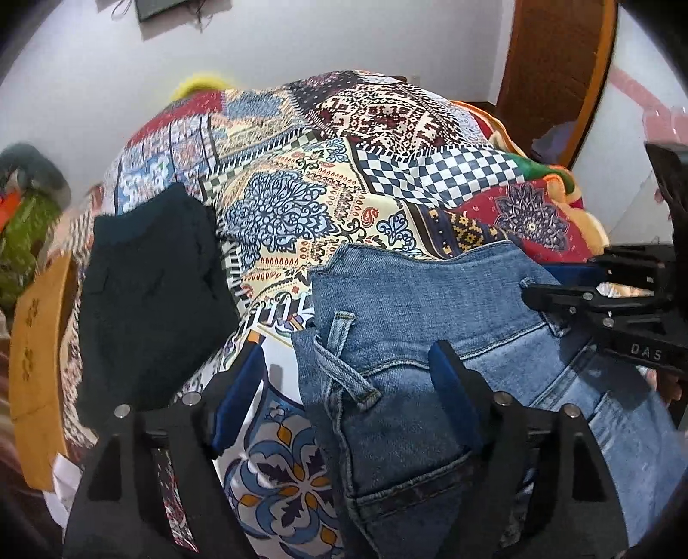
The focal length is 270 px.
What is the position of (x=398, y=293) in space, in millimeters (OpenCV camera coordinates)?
(27, 9, 133)

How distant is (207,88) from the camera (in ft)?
2.860

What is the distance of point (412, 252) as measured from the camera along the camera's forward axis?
22.1cm

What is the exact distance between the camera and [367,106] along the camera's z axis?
383mm

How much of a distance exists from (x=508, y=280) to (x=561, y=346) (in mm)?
59

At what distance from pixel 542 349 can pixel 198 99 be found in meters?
0.701

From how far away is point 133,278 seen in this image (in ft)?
0.729

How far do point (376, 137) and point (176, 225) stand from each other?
269 mm

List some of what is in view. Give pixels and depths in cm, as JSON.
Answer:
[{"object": "jeans", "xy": [430, 309], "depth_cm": 13.1}]

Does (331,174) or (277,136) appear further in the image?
(277,136)

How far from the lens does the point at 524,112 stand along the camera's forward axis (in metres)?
1.349

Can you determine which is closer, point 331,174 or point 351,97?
point 331,174

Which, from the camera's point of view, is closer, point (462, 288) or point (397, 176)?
point (462, 288)

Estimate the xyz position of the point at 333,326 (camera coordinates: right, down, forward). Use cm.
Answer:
(-0.5, 2.2, 11.9)

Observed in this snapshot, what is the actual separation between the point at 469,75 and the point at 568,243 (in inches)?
77.47

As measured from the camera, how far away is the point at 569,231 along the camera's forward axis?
25.1 centimetres

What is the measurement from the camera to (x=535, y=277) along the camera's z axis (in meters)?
0.153

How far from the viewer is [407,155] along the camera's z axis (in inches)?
13.17
